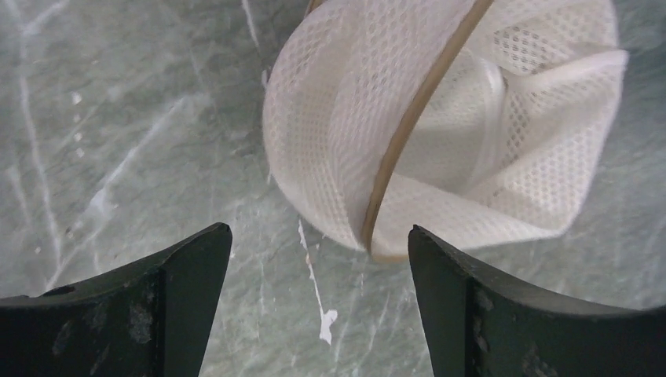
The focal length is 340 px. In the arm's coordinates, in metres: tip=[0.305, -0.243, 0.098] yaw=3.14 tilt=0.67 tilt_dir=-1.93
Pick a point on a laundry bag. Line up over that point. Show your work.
Laundry bag: pixel (442, 100)
Spot straight below the gripper: (296, 195)
Offset right in the picture ≈ 0.104 m
Offset up in the picture ≈ 0.055 m
Picture right, in the arm's axes = (cos(yaw), sin(yaw)) = (cos(3.14), sin(3.14)) = (-1.000, 0.002)
Picture up, in the arm's axes = (-sin(yaw), cos(yaw)) = (-0.002, -1.000)
Move = offset right × picture right + offset up × picture up = 0.104 × (-1.000, 0.002) + 0.055 × (-0.002, -1.000) = (-0.104, -0.055) m
Target = tip + move = (0.305, -0.243) + (-0.104, -0.055) = (0.201, -0.298) m
Length of the move = √((-0.104)² + (-0.055)²) = 0.118 m
Lined up to begin with (within 0.02 m)? 0.118 ≥ 0.02, so no
